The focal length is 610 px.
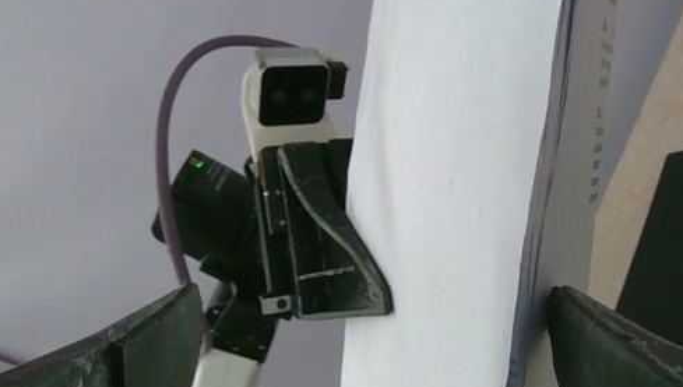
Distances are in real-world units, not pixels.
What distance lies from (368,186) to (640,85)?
0.746 metres

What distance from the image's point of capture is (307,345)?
2.919 ft

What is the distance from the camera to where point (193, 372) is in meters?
0.140

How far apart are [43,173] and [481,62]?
0.806m

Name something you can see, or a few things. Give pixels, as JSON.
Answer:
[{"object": "files", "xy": [454, 151]}]

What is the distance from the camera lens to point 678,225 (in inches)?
25.93

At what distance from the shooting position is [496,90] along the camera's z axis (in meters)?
0.166

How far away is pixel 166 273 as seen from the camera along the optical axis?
2.840ft

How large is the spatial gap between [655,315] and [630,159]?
0.851 ft

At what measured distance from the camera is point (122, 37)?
0.839 metres

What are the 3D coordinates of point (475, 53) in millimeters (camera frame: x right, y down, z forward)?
(41, -42, 180)

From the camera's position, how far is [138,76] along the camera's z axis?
2.768 feet

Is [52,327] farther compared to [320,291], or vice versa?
[52,327]

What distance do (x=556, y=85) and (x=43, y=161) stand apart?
842 millimetres

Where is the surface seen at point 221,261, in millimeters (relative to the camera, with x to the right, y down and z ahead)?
(-84, 49, 436)

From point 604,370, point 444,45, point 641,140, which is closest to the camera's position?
point 604,370

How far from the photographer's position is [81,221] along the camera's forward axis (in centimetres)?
85.6

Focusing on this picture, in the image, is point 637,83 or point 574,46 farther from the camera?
point 637,83
